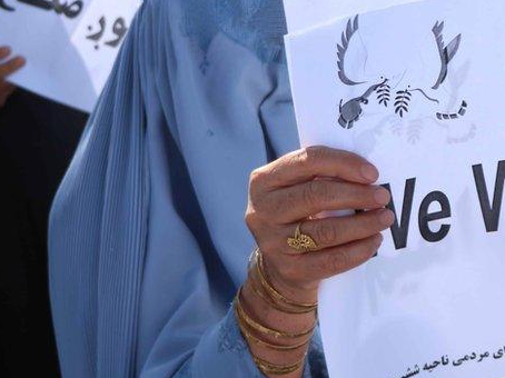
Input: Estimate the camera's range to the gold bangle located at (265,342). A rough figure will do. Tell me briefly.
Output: The depth is 1181 mm.
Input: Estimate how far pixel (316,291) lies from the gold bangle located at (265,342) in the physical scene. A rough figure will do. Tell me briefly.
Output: Roughly 70 mm in a straight line.
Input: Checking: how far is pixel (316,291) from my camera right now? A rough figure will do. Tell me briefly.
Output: I'd estimate 1142 mm.
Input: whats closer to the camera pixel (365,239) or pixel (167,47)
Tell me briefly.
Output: Pixel (365,239) is closest.
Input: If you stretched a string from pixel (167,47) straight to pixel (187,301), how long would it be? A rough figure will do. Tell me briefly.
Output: About 219 mm.
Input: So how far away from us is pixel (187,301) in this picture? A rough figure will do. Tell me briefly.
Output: 1289 mm or so.
